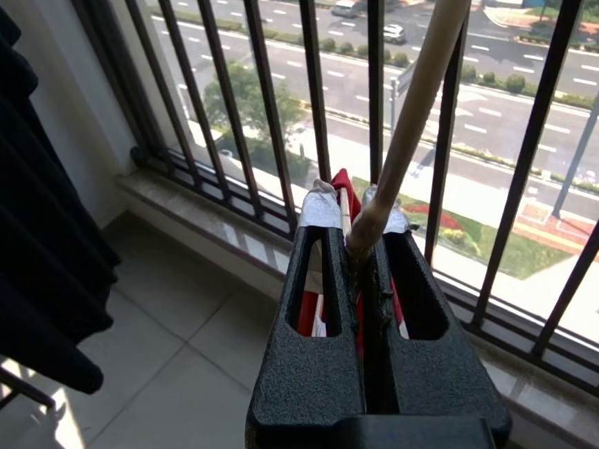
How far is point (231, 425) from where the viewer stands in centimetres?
124.0

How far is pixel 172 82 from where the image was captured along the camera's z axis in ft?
3.951

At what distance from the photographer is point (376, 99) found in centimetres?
75.9

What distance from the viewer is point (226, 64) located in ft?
3.313

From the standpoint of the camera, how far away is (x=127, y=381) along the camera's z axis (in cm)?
139.5

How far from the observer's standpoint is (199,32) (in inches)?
39.75

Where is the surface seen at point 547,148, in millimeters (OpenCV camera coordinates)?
(362, -111, 637)

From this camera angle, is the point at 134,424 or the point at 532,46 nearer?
the point at 532,46

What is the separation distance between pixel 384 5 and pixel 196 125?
0.778 m

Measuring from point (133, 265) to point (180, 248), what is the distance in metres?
0.187

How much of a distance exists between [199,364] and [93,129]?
0.785 metres

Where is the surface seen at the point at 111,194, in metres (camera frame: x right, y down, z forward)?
(-0.663, -0.106, 1.596)

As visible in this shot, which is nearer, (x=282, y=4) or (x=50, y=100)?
(x=282, y=4)

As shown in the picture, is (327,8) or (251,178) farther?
(251,178)

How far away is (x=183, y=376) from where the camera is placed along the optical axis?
1376 millimetres

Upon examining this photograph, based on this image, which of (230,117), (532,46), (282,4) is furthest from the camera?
(230,117)

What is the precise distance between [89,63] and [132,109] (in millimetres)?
188

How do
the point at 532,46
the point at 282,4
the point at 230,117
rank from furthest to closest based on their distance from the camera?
the point at 230,117, the point at 282,4, the point at 532,46

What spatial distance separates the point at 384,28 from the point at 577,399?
2.599ft

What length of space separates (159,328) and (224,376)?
0.306 m

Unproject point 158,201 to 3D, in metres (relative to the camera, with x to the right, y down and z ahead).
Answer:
(-0.462, -0.077, 1.491)

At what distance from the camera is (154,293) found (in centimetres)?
161.4

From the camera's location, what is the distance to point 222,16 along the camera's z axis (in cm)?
91.8
